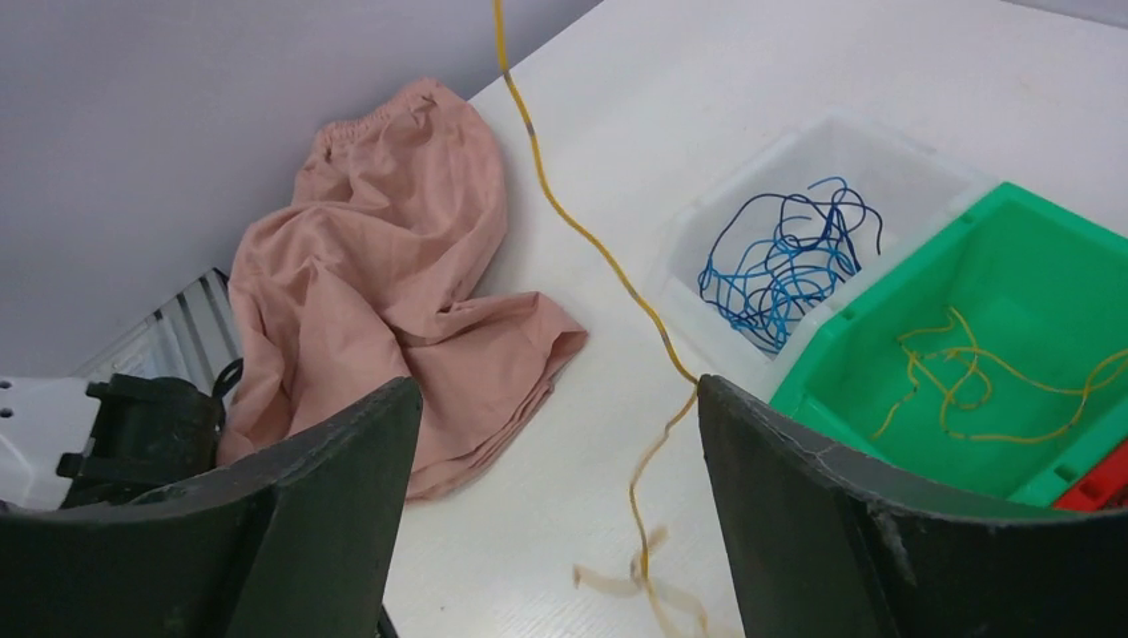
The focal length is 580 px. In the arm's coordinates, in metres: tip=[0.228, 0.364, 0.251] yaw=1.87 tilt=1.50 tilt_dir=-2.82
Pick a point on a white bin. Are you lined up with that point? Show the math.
White bin: pixel (914, 185)
Spot straight below the gripper: (678, 571)
Gap right in the picture ≈ 0.184 m
Gap up in the picture ≈ 0.208 m
Picture right, in the arm's axes = (cos(yaw), sin(yaw)) = (cos(1.87), sin(1.87)) = (-0.295, 0.956)
Picture up, in the arm's axes = (-sin(yaw), cos(yaw)) = (-0.956, -0.295)
Move = gap right · picture right + gap up · picture up = 0.184 · (-0.295, 0.956) + 0.208 · (-0.956, -0.295) = (-0.253, 0.115) m
Target = tip + move = (0.228, 0.364) + (-0.253, 0.115) = (-0.025, 0.479) m
Distance to move = √((-0.253)² + 0.115²) = 0.278 m
Lined up (within 0.02 m)? 0.278 ≥ 0.02, so no
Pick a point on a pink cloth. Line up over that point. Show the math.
Pink cloth: pixel (362, 262)
Spot straight below the gripper: (678, 571)
Gap right in the picture ≈ -0.242 m
Gap up in the picture ≈ 0.262 m
Picture right, in the arm's axes = (cos(yaw), sin(yaw)) = (cos(1.87), sin(1.87)) = (-0.295, 0.956)
Picture up, in the arm's axes = (-sin(yaw), cos(yaw)) = (-0.956, -0.295)
Move = gap right · picture right + gap up · picture up = -0.242 · (-0.295, 0.956) + 0.262 · (-0.956, -0.295) = (-0.179, -0.309) m
Target = tip + move = (0.228, 0.364) + (-0.179, -0.309) = (0.049, 0.055) m
Distance to move = √((-0.179)² + (-0.309)²) = 0.357 m
Lined up before moving (within 0.02 m)? 0.357 ≥ 0.02, so no
